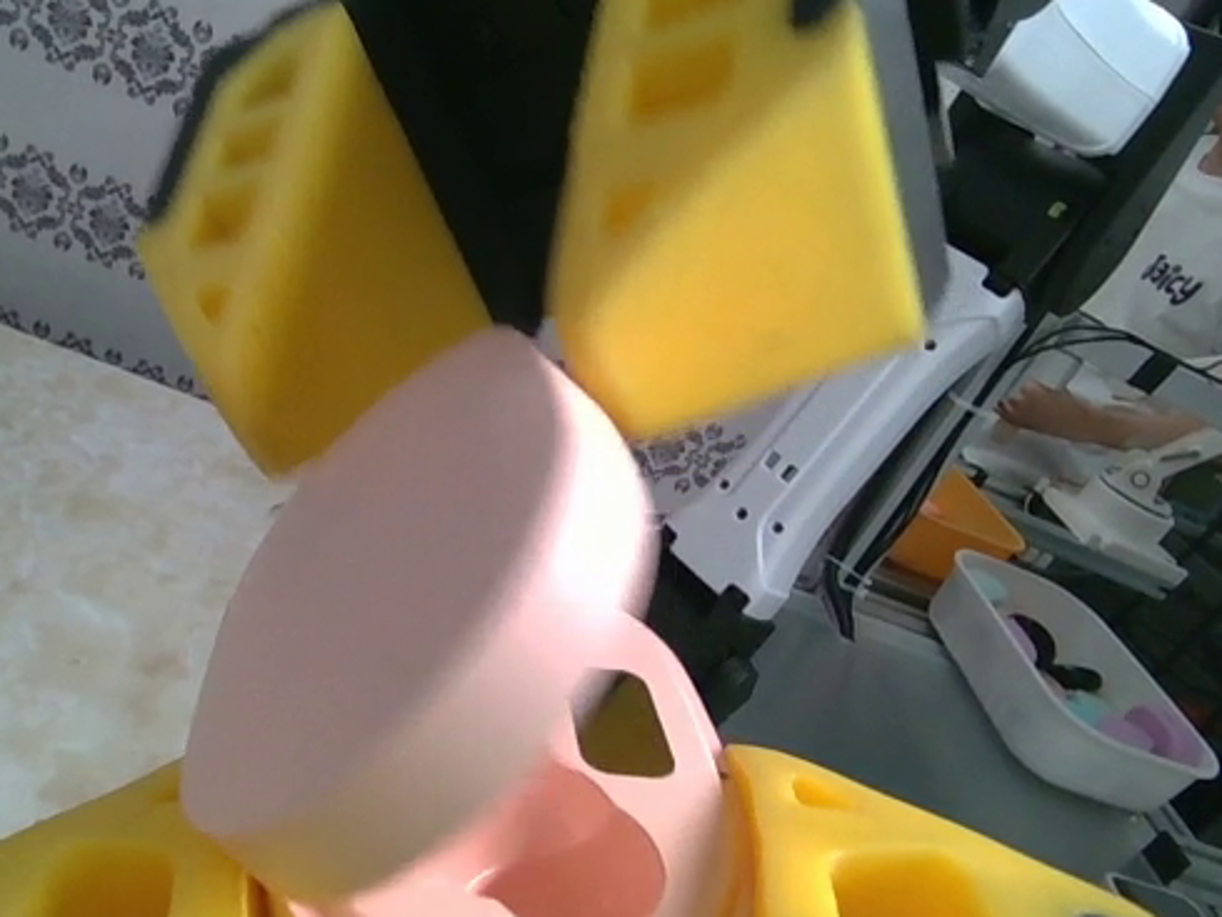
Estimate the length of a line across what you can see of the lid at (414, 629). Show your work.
Physical span ~ 4.2 cm
Edge pixels: (249, 871), (579, 388)
Apparent span = sqrt((579 - 249)**2 + (871 - 388)**2) = 585 px
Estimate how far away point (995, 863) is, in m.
0.069
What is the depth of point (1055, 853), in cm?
68.6
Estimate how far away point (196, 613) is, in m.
0.541
